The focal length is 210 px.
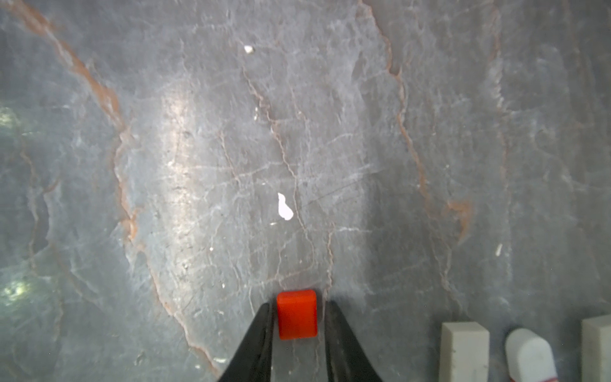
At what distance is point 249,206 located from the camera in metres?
0.094

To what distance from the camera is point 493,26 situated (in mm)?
96

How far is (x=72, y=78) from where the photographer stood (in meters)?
0.087

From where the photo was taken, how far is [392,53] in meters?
0.094

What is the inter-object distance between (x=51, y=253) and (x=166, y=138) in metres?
0.067

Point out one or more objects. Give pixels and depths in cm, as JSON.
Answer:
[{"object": "cap", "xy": [297, 314], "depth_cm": 9.2}]

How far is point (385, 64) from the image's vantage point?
0.094 meters

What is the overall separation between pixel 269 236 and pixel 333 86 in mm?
68

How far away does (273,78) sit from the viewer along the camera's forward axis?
9.1cm

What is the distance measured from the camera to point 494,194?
0.331 ft

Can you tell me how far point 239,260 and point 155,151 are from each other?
2.22 inches

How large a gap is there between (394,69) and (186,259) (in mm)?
121

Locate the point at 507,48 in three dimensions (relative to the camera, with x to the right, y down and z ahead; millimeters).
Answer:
(95, -60, 97)

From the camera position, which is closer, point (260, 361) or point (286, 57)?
point (260, 361)

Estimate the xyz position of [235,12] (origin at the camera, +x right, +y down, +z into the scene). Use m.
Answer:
(-0.027, -0.069, 0.089)

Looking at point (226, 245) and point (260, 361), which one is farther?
point (226, 245)

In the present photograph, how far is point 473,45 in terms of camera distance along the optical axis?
96 millimetres
